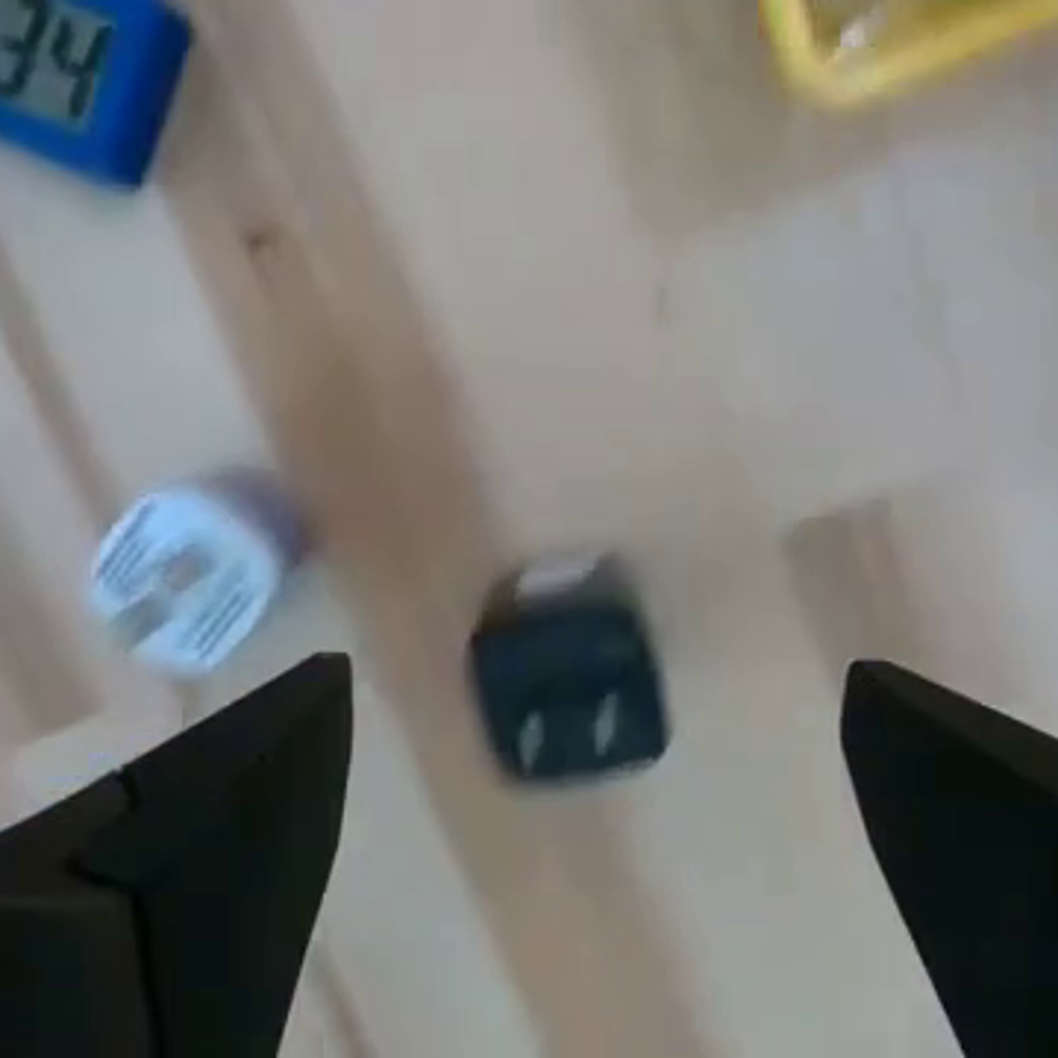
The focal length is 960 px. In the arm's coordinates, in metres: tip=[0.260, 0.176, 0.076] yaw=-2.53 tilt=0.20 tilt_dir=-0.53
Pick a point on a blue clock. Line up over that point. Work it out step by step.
Blue clock: at (4, 69)
Where the gripper would land: (604, 569)
Gap right in the picture ~ -0.110 m
Gap up in the picture ~ 0.091 m
Picture right, in the arm's axes = (cos(yaw), sin(yaw)) = (cos(-2.53), sin(-2.53)) = (-0.819, -0.574)
Picture up, in the arm's axes = (-sin(yaw), cos(yaw)) = (0.574, -0.819)
Move = gap right * picture right + gap up * picture up = -0.110 * (-0.819, -0.574) + 0.091 * (0.574, -0.819) = (0.142, -0.011) m
New position = tip + move = (0.260, 0.176) + (0.142, -0.011) = (0.402, 0.165) m
Length of the move = sqrt(0.142**2 + (-0.011)**2) = 0.142 m
Lined up already (within 0.02 m)? 0.142 >= 0.02, so no
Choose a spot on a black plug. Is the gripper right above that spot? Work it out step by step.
Black plug: at (571, 674)
Where the gripper would land: (604, 569)
Gap right in the picture ~ -0.005 m
Gap up in the picture ~ -0.014 m
Picture right, in the arm's axes = (cos(yaw), sin(yaw)) = (cos(-2.53), sin(-2.53)) = (-0.819, -0.574)
Picture up, in the arm's axes = (-sin(yaw), cos(yaw)) = (0.574, -0.819)
Move = gap right * picture right + gap up * picture up = -0.005 * (-0.819, -0.574) + (-0.014) * (0.574, -0.819) = (-0.004, 0.014) m
New position = tip + move = (0.260, 0.176) + (-0.004, 0.014) = (0.256, 0.190) m
Length of the move = sqrt((-0.004)**2 + 0.014**2) = 0.015 m
Lined up (within 0.02 m)? 0.015 < 0.02, so yes
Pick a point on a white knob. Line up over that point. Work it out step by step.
White knob: at (186, 574)
Where the gripper would land: (604, 569)
Gap right in the picture ~ -0.072 m
Gap up in the picture ~ 0.002 m
Picture right, in the arm's axes = (cos(yaw), sin(yaw)) = (cos(-2.53), sin(-2.53)) = (-0.819, -0.574)
Picture up, in the arm's axes = (-sin(yaw), cos(yaw)) = (0.574, -0.819)
Move = gap right * picture right + gap up * picture up = -0.072 * (-0.819, -0.574) + 0.002 * (0.574, -0.819) = (0.060, 0.040) m
New position = tip + move = (0.260, 0.176) + (0.060, 0.040) = (0.320, 0.216) m
Length of the move = sqrt(0.060**2 + 0.040**2) = 0.072 m
Lined up already (within 0.02 m)? 0.072 >= 0.02, so no
